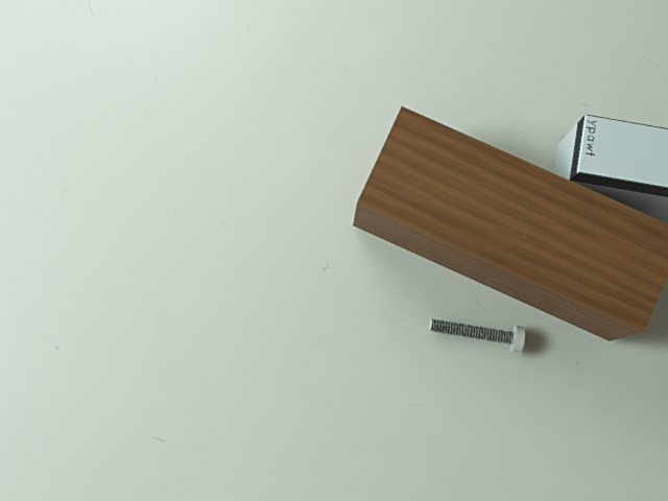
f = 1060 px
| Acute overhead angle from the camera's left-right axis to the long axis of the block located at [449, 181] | 25 degrees |
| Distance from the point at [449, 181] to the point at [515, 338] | 104 mm |
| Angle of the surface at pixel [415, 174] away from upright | 90 degrees |
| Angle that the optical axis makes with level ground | 81 degrees |
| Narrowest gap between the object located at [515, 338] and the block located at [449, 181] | 14 mm |
